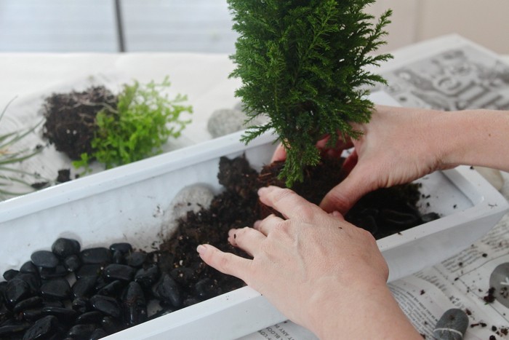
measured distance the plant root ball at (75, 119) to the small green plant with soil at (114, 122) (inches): 1.7
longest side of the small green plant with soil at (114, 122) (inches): 6.2
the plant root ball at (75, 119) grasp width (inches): 3.2
